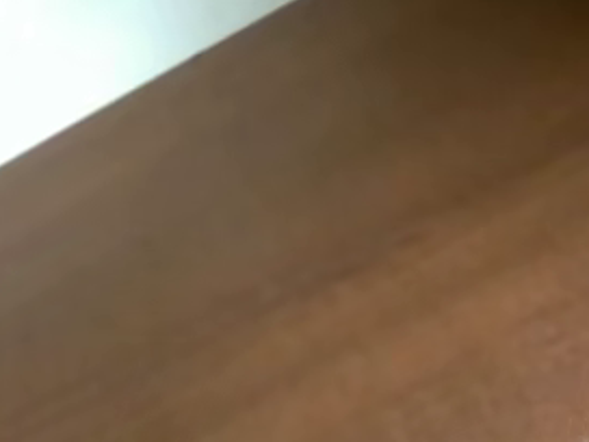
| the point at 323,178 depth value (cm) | 60.1 |
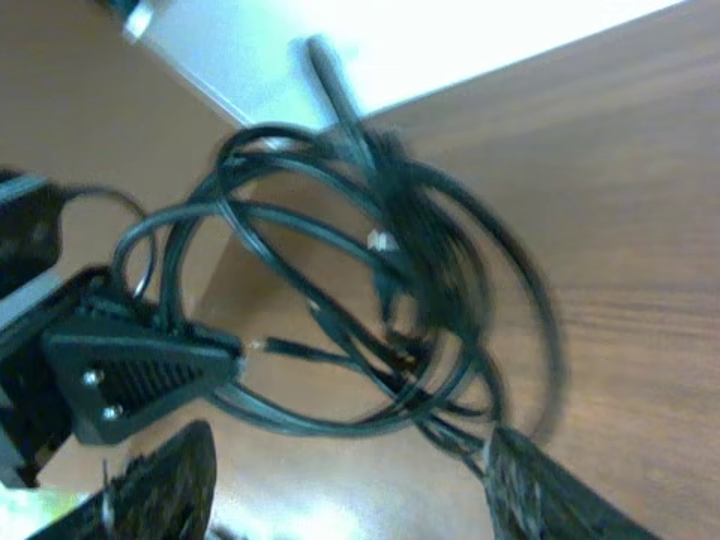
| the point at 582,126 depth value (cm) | 56.0 |
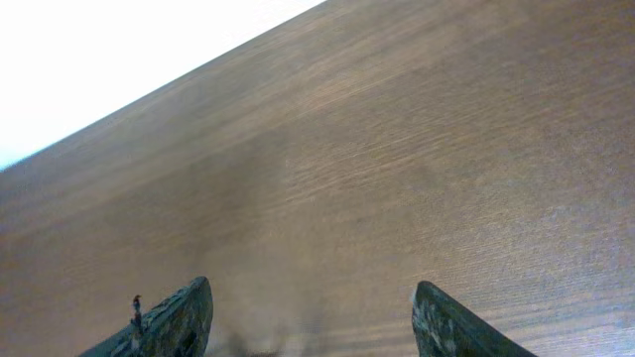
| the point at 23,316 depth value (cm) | 48.1 |
